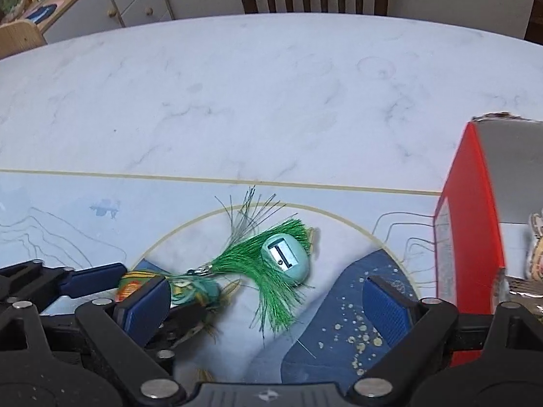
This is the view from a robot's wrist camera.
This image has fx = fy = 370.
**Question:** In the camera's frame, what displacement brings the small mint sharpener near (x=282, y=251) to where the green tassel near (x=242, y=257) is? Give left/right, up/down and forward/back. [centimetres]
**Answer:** left: 3.0, down: 0.8, forward: 1.7

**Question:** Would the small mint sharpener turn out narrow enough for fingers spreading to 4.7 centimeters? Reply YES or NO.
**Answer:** YES

